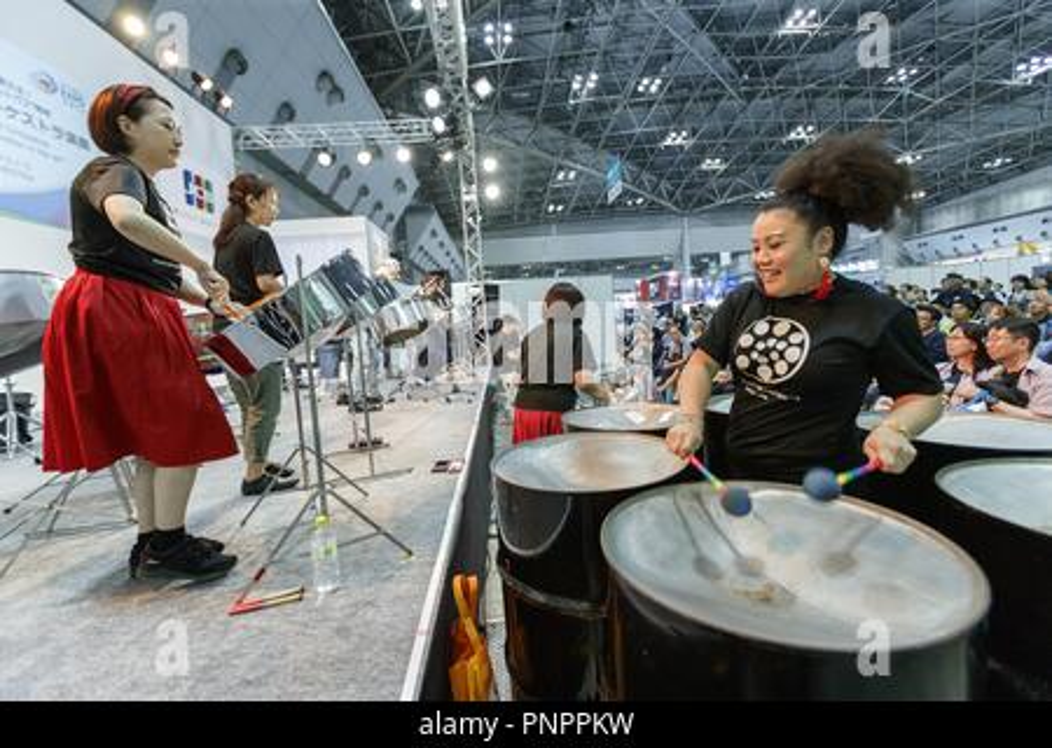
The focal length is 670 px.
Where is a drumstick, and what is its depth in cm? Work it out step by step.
Location: (835, 480)
Edges: (805, 489), (882, 466)
Apparent span = √((882 - 805)² + (489 - 466)²) = 80 px
Actual span ≈ 15.1 cm
Depth = focal length · actual span / apparent span = 670 · 15.1 / 80 = 126.5 cm
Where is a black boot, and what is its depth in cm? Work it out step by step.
Location: (185, 559)
Edges: (143, 557), (237, 562)
Apparent span = √((237 - 143)² + (562 - 557)²) = 94 px
Actual span ≈ 27.2 cm
Depth = focal length · actual span / apparent span = 670 · 27.2 / 94 = 193.9 cm
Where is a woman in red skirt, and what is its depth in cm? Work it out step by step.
Location: (134, 337)
Edges: (115, 89), (153, 571)
Apparent span = √((153 - 115)² + (571 - 89)²) = 483 px
Actual span ≈ 131.0 cm
Depth = focal length · actual span / apparent span = 670 · 131.0 / 483 = 181.7 cm
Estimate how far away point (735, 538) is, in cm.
127.3
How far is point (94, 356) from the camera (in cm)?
179.9
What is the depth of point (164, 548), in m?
1.94
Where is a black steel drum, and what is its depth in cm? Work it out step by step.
Location: (789, 599)
Edges: (616, 585), (980, 618)
Apparent span = √((980 - 616)² + (618 - 585)²) = 365 px
Actual span ≈ 58.6 cm
Depth = focal length · actual span / apparent span = 670 · 58.6 / 365 = 107.6 cm
